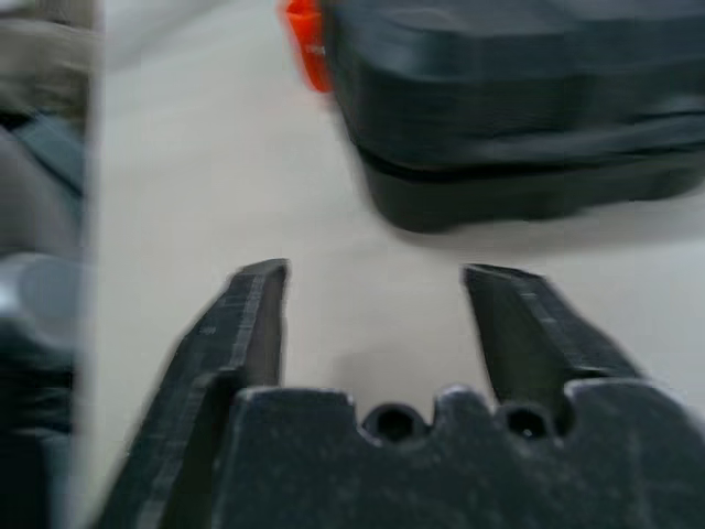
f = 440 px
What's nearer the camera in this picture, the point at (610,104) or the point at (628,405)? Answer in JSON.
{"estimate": "point at (628,405)"}

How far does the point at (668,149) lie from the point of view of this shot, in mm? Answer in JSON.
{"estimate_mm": 131}

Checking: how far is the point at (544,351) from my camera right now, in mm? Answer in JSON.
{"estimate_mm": 69}

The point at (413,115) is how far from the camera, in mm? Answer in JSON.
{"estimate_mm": 122}

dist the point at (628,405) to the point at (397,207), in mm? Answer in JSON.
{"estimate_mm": 101}

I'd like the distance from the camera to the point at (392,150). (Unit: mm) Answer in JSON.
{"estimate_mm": 132}

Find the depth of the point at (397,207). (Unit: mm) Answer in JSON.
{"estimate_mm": 150}

